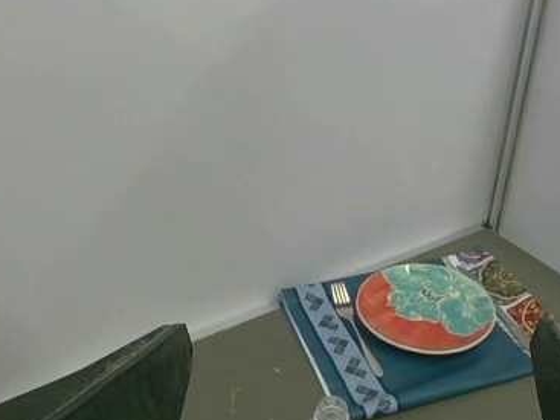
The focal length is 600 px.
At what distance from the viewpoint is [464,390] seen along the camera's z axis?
30.93 inches

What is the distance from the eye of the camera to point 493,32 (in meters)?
0.99

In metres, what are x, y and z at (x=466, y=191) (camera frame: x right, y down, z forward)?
(0.362, -0.036, 1.135)

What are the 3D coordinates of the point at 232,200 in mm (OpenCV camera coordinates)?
(-66, -12, 881)

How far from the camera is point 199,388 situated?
82.5cm

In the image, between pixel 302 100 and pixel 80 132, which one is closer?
pixel 80 132

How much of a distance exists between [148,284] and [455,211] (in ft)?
1.98

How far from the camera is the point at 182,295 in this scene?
91.0cm

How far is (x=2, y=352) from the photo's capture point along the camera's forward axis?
0.81m

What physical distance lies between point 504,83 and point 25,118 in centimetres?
77.8

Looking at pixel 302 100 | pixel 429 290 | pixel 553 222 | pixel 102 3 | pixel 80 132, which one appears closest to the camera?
pixel 102 3

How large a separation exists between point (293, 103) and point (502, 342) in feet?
1.56

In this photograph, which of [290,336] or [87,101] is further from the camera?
[290,336]

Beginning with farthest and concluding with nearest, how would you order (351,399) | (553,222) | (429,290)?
(553,222) → (429,290) → (351,399)

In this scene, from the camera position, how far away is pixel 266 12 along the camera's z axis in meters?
0.78

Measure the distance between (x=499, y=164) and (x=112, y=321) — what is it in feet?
2.49

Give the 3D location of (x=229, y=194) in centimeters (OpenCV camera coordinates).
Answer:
(-7.0, -2.0, 87.4)

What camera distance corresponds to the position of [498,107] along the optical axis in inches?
42.27

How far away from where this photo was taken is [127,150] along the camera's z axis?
77.2 cm

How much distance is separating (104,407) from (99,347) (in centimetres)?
81.8

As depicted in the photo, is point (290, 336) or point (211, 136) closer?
point (211, 136)

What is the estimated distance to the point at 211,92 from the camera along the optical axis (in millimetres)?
793

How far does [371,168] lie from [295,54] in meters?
0.25
